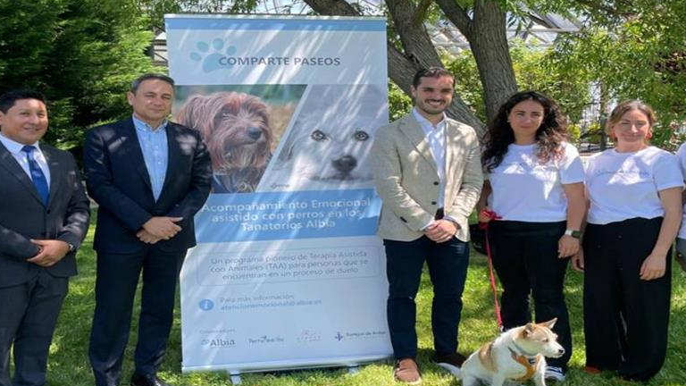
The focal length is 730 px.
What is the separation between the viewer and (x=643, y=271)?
13.5ft

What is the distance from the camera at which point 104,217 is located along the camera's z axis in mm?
3870

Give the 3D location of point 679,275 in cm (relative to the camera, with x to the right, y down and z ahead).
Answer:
(341, 84, 769)

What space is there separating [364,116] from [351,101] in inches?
5.1

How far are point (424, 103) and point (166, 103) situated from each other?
149 centimetres

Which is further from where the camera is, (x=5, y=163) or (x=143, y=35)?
(x=143, y=35)

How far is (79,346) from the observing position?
201 inches

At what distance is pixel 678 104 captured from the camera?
6.01 metres

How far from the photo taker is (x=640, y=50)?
20.5 ft

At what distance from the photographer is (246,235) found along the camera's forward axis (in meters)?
4.52

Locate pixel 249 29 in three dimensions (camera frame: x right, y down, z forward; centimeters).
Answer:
(-58, -101, 450)

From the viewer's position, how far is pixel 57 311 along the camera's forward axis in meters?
3.72

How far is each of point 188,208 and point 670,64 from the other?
179 inches

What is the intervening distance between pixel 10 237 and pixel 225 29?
72.0 inches

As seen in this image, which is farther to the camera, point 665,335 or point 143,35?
point 143,35

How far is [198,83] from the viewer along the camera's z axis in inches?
173

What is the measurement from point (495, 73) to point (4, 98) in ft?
14.2

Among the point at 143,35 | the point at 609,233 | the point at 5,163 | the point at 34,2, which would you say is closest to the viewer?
the point at 5,163

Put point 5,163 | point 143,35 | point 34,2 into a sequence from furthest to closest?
point 143,35 > point 34,2 > point 5,163

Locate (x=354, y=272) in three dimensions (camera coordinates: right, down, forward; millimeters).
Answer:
(68, 510, 4705)

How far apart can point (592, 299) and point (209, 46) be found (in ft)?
8.89

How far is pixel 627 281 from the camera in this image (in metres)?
4.21
